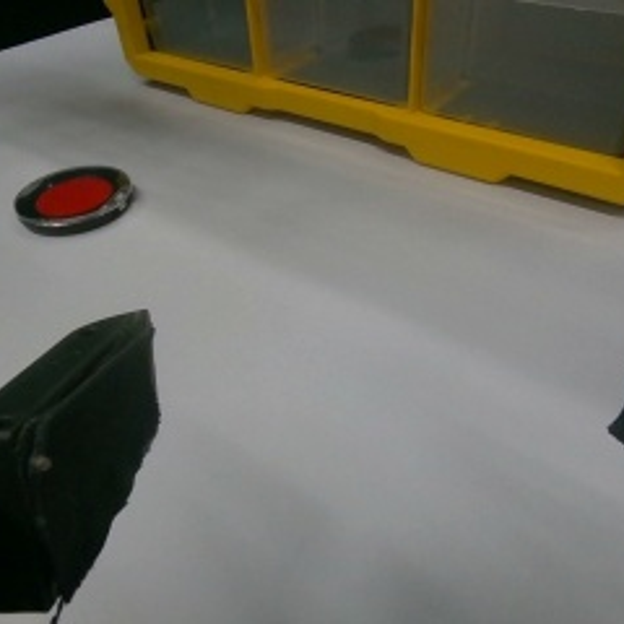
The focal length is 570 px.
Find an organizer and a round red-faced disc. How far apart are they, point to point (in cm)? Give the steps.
Organizer: at (544, 92), depth: about 27.8 cm
Round red-faced disc: at (76, 198), depth: about 30.1 cm
Difference in the image plane: about 24.6 cm
Depth difference = 30.1 - 27.8 = 2.3 cm
Total distance = sqrt(difference in the image plane^2 + depth difference^2) = sqrt(24.6^2 + 2.3^2) = 24.7 cm
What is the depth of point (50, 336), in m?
0.232
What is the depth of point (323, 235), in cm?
28.0
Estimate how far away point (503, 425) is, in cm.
19.0
